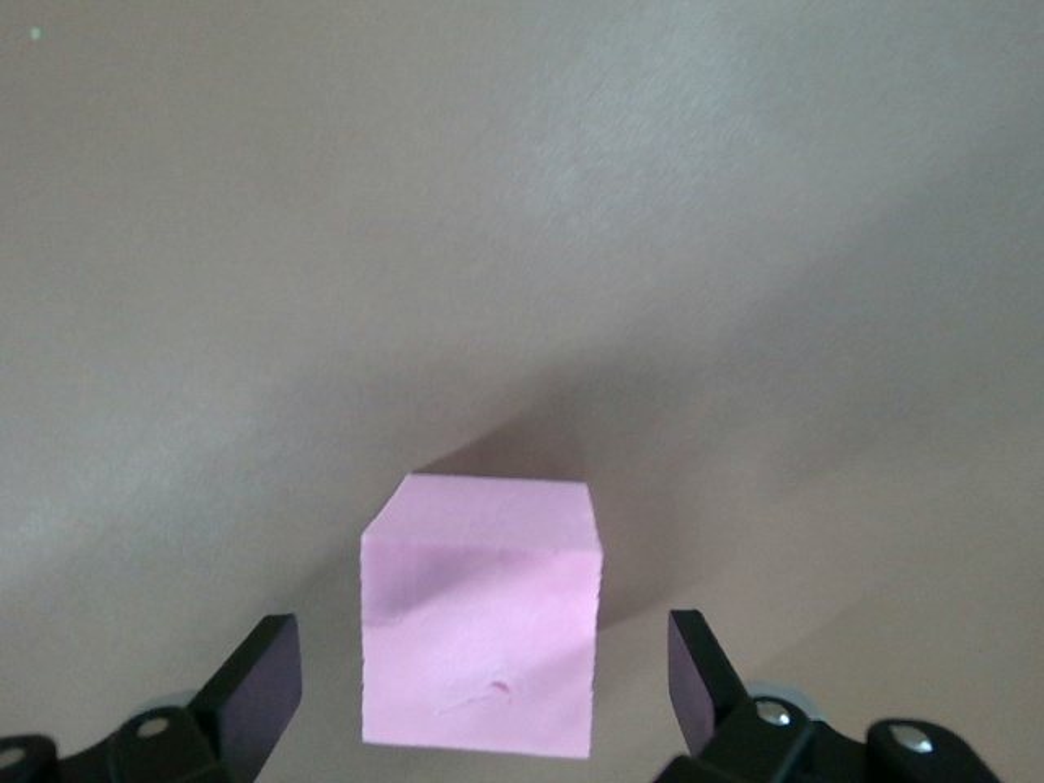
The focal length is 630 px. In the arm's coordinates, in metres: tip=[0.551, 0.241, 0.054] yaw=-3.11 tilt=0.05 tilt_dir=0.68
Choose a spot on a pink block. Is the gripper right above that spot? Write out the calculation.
Pink block: pixel (480, 566)
Going straight down, the gripper lands at: (484, 620)
Offset right in the image ≈ -0.001 m
Offset up in the image ≈ 0.015 m
Image right, in the arm's axes = (cos(yaw), sin(yaw)) = (cos(-3.11), sin(-3.11)) = (-1.000, -0.032)
Image up, in the arm's axes = (-sin(yaw), cos(yaw)) = (0.032, -1.000)
Move = offset right * image right + offset up * image up = -0.001 * (-1.000, -0.032) + 0.015 * (0.032, -1.000) = (0.001, -0.015) m
Target = tip + move = (0.551, 0.241) + (0.001, -0.015) = (0.552, 0.226) m
Length of the move = sqrt(0.001^2 + (-0.015)^2) = 0.015 m
Lined up (within 0.02 m)? 0.015 < 0.02, so yes
